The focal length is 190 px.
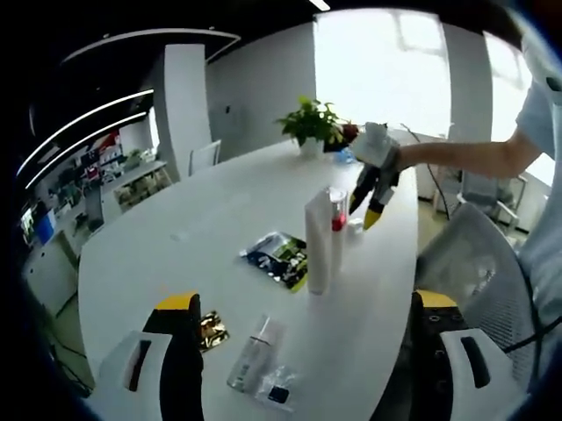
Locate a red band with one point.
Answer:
[337,221]

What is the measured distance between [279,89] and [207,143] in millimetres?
1346

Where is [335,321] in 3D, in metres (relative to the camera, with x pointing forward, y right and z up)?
(0.248, 0.053, -0.161)

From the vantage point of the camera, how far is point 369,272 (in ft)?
1.064

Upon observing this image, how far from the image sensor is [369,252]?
371mm

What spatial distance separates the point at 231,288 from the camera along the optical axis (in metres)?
0.310

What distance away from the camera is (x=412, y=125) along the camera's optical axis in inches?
67.74

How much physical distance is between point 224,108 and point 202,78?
0.750m

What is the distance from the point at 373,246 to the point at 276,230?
0.778 feet

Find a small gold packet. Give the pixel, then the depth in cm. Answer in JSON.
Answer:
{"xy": [211, 330], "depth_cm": 23.3}

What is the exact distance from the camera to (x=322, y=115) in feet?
3.083

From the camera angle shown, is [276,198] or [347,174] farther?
[347,174]

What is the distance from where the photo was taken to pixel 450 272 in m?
0.232

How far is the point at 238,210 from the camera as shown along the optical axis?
0.561m

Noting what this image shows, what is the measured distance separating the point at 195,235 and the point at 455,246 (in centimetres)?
60.8

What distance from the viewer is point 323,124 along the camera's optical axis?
941 mm

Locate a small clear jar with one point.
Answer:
[252,358]

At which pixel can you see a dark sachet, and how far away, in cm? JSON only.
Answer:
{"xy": [279, 257], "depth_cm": 37.2}

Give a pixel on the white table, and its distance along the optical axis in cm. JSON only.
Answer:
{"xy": [167, 237], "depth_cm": 45.6}

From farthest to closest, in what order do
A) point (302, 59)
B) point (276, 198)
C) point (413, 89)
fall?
point (302, 59), point (413, 89), point (276, 198)

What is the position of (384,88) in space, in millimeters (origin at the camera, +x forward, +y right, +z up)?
(1641, 990, 1509)

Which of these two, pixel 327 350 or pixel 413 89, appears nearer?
pixel 327 350

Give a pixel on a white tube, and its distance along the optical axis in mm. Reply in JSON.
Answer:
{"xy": [316, 244], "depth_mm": 206}
